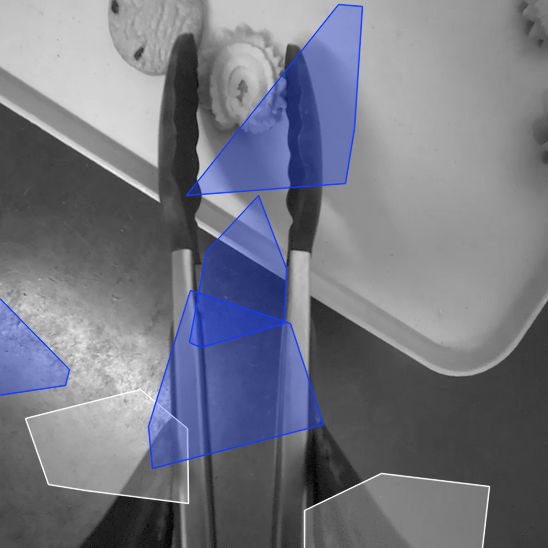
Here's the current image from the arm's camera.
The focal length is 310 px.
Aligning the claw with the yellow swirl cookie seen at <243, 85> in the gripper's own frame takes 0mm right and 94mm up.
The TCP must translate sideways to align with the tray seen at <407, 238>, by 86mm right.
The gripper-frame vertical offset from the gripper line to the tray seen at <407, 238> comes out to 28mm up.
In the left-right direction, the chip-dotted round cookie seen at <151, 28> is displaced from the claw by 40mm left.
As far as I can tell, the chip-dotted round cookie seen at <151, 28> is 133mm from the camera.
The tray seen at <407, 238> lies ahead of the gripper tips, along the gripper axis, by 88mm.
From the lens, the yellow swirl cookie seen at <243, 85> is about 136mm away.
